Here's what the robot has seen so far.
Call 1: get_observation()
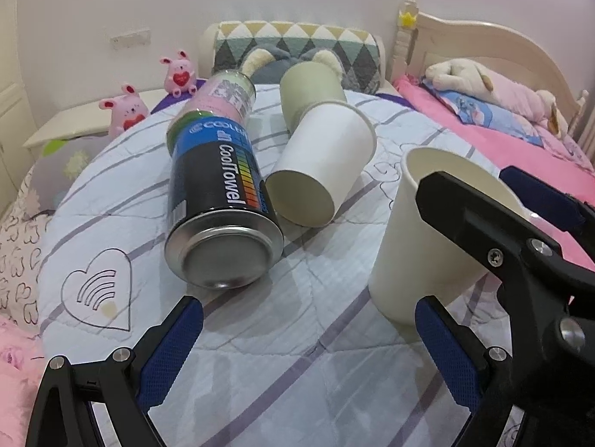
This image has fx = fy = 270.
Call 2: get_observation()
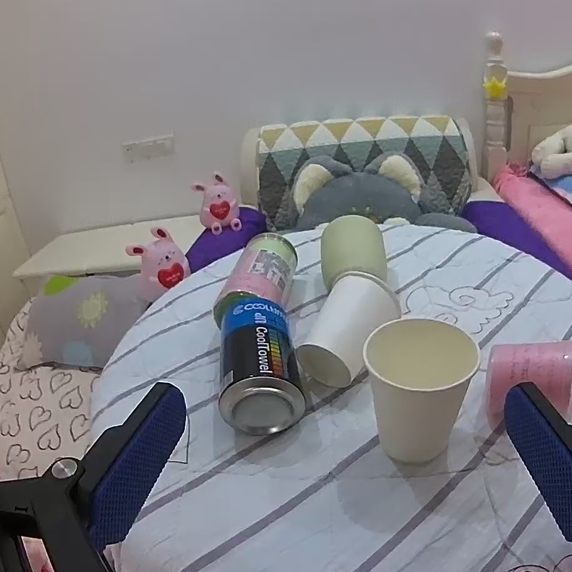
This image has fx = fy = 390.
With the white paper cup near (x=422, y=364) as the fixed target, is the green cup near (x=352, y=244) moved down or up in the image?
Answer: down
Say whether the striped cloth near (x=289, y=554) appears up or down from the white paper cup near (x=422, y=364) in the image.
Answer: down
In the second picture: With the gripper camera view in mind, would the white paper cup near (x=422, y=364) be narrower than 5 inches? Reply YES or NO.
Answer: YES
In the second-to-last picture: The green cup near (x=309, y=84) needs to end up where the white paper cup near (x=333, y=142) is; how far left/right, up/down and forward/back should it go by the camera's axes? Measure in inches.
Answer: 0.6 inches right, 3.6 inches down, 3.1 inches back
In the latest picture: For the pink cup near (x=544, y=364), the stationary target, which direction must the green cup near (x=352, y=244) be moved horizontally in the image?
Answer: right
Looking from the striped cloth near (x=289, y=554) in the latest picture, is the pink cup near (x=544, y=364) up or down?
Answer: up
